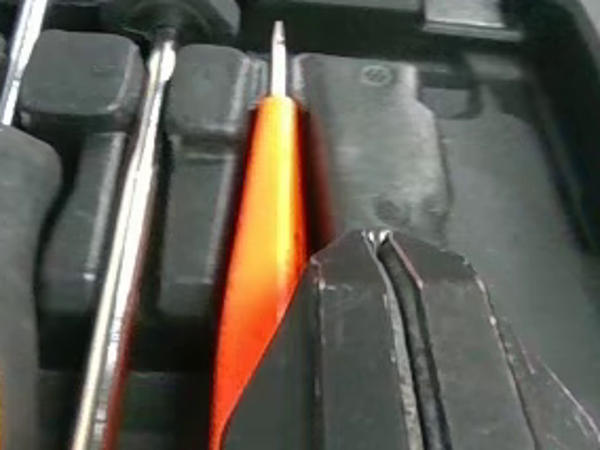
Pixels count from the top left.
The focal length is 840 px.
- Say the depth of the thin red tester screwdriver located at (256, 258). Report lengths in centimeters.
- approx. 11.0 centimeters
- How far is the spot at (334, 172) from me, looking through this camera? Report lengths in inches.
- approx. 4.8 inches
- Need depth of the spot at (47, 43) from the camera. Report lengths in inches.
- approx. 5.2 inches
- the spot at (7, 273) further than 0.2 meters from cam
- no
